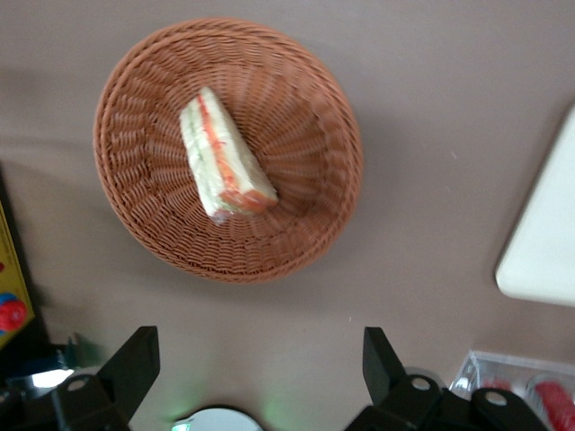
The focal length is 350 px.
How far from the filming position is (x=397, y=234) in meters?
0.457

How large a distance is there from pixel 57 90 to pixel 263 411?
593 millimetres

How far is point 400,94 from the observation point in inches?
15.02

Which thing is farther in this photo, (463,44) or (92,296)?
(92,296)

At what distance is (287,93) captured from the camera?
379 millimetres

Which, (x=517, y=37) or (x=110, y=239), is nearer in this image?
(x=517, y=37)

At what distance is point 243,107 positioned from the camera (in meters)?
0.388

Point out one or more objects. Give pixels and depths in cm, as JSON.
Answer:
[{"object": "sandwich", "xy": [225, 157], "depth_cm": 32.6}, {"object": "tray", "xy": [544, 243], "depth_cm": 44.4}, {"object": "basket", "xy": [305, 225], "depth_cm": 43.2}]

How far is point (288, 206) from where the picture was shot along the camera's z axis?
436 millimetres

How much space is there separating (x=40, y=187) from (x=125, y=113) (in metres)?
0.191

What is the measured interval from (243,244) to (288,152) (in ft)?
0.453

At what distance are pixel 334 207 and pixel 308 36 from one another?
0.185m

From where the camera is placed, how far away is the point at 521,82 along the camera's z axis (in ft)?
1.208

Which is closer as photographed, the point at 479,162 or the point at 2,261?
the point at 479,162

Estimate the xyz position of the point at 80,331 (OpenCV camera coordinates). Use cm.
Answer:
(-34.8, 18.6, 57.5)

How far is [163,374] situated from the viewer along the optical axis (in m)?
0.606

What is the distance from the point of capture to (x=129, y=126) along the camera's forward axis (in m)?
0.391

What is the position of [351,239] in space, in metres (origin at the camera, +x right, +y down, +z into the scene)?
(0.082, 0.025, 0.464)
